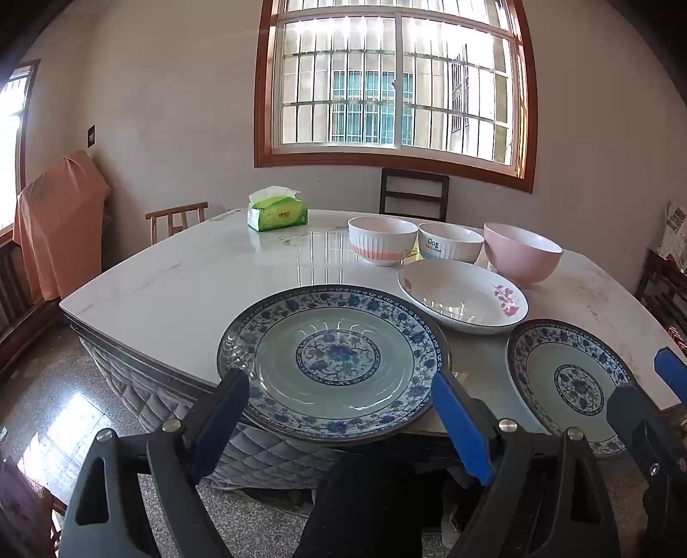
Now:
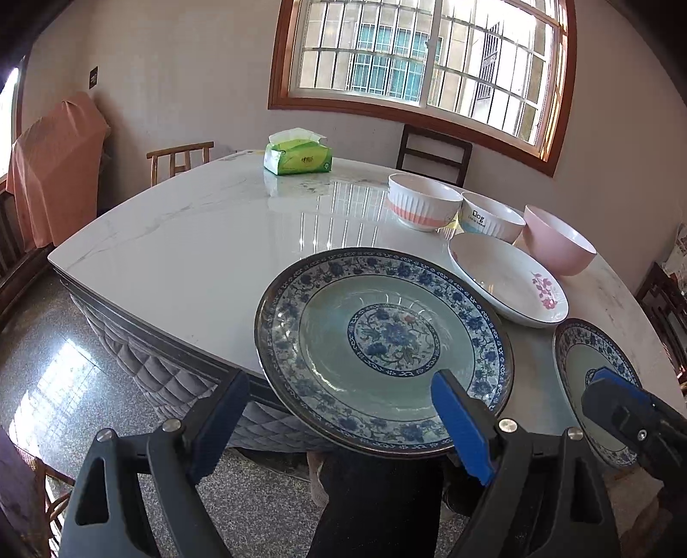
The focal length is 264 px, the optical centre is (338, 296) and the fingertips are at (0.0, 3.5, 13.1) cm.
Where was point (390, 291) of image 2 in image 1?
[340, 318]
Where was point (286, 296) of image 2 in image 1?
[247, 328]
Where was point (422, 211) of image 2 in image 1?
[378, 247]
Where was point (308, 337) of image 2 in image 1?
[262, 359]
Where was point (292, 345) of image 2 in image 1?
[248, 364]
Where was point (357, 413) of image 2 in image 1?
[292, 412]
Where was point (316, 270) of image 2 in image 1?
[275, 307]
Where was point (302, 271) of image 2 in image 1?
[262, 308]
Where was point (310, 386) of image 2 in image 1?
[257, 391]
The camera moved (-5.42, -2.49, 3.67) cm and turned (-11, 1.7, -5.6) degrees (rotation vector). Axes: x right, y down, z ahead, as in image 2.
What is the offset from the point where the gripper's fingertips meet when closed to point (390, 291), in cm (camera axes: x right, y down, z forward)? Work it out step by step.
Match in image 1: (340, 318)
Lens distortion: small
With the camera's turn undone = (340, 318) rotated by (11, -1.7, 5.6) degrees = (332, 267)
Disparity in x = 332 - 390 = -58 px
Pixels from centre = 332 - 338 = -6 px
Depth = (focal length * move right - pixels from centre * move ahead) / disparity = (264 * (-5.42) - (-6) * 3.67) / (-58) = (-1430.88 - (-22.02)) / (-58) = -1408.86 / (-58) = 24.3 cm
Right of the camera = (x - centre x) * depth / focal length = (390 - 338) * 24.3 / 264 = 4.8 cm
Down from the camera = (y - centre y) * depth / focal length = (291 - 296) * 24.3 / 264 = -0.5 cm
Offset = (right, down, depth) - fingertips = (4.8, -0.5, 24.3) - (0.0, 3.5, 13.1) = (4.8, -4.0, 11.2) cm
Between the fingers? no
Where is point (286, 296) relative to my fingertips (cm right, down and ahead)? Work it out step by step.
Match in image 1: (247, 328)
Lens distortion: too large to triangulate
Depth by eye ~ 20.1 cm
Right of the camera = (x - centre x) * depth / focal length = (286 - 338) * 20.1 / 264 = -4.0 cm
Down from the camera = (y - centre y) * depth / focal length = (296 - 296) * 20.1 / 264 = 0.0 cm
Offset = (right, down, depth) - fingertips = (-4.0, 0.0, 20.1) - (0.0, 3.5, 13.1) = (-4.0, -3.5, 7.0) cm
Between the fingers? no
